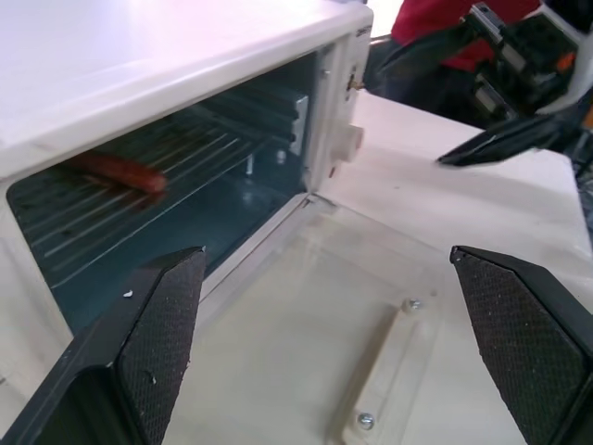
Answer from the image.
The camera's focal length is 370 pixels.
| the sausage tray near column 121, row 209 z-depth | 257 millimetres |
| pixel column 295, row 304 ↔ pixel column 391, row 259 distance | 109 millimetres |
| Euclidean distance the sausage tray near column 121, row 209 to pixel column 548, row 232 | 445 millimetres |
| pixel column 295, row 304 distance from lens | 291 millimetres |
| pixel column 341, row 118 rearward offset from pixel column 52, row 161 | 217 millimetres |
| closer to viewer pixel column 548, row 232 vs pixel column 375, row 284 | Pixel column 375, row 284 |
